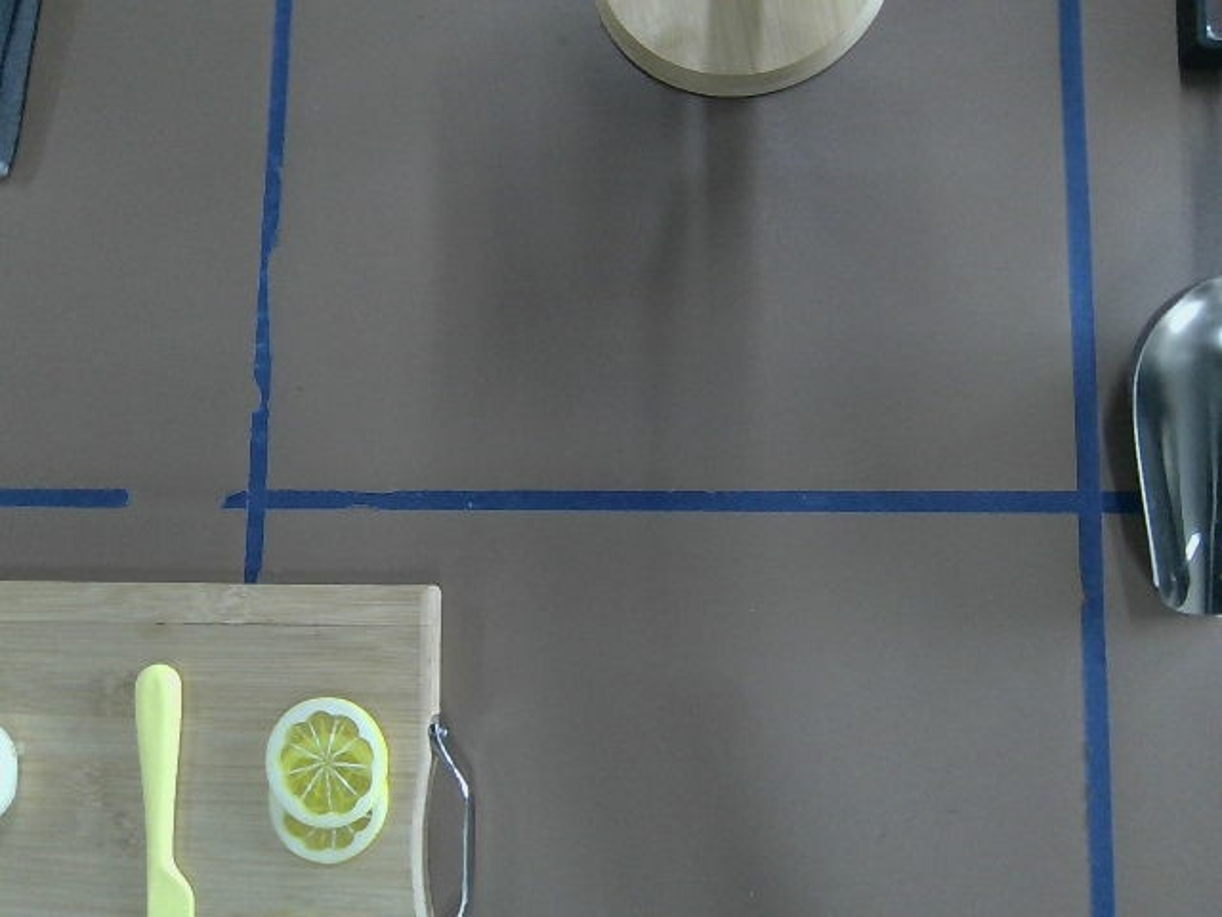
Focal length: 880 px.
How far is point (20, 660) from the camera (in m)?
0.444
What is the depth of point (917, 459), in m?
0.411
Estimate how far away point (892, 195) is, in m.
0.424
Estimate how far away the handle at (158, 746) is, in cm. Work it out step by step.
Real size ≈ 9.2 cm
Endpoints: (158, 665), (158, 862)
Size in pixels = 862 − 665 = 197 px
Depth = focal length × real size ÷ size in pixels = 880 × 9.2 ÷ 197 = 41.1 cm
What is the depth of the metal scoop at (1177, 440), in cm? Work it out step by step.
Real size ≈ 13.2 cm
Endpoints: (1177, 298), (1177, 610)
Size in pixels = 610 − 298 = 312 px
Depth = focal length × real size ÷ size in pixels = 880 × 13.2 ÷ 312 = 37.2 cm
